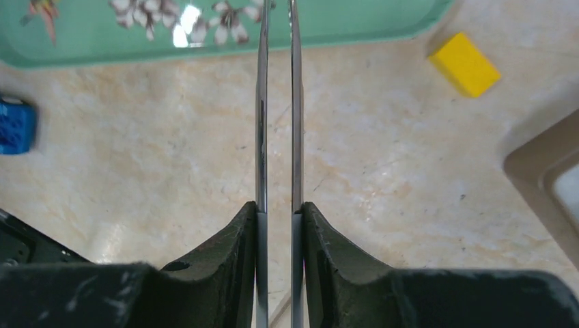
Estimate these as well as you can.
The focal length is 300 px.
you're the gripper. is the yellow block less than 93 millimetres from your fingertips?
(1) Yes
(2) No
2
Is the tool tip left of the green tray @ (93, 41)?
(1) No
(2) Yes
1
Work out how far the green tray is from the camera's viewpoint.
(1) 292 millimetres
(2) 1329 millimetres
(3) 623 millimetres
1
